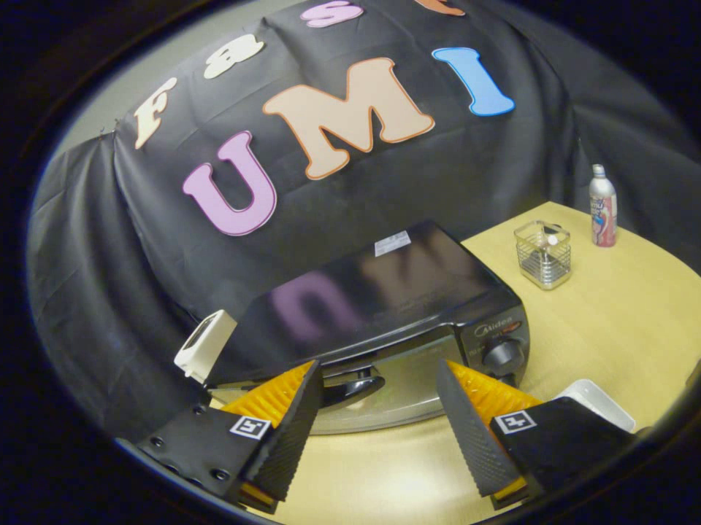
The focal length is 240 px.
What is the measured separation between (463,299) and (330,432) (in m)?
0.276

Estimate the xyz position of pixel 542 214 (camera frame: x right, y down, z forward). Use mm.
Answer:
(548, -171, 519)

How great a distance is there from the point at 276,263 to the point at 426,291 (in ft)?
1.919

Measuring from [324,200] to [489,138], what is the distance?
481 millimetres

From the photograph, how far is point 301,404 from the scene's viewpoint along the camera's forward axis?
92 mm

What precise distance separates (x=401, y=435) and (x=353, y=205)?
1.844 feet

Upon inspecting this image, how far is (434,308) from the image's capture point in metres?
0.157

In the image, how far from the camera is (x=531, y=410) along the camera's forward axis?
52 millimetres

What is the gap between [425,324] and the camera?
0.147 meters

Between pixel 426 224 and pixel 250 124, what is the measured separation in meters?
0.549

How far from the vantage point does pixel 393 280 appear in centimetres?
21.5

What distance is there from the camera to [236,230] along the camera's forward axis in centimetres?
64.8

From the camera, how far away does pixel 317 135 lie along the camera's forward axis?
49.9 centimetres

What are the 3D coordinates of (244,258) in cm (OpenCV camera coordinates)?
(-32.6, -1.7, 68.9)

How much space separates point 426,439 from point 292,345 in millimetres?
209

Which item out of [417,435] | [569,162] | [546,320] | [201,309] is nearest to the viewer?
[417,435]

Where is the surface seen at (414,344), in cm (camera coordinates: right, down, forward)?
(4.0, 6.1, 14.3)

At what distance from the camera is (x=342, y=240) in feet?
2.119

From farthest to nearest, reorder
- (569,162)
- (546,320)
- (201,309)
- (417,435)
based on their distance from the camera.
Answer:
(201,309) → (569,162) → (546,320) → (417,435)

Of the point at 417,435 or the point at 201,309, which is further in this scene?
the point at 201,309

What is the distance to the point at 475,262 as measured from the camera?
182 millimetres

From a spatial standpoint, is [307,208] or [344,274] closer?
[344,274]
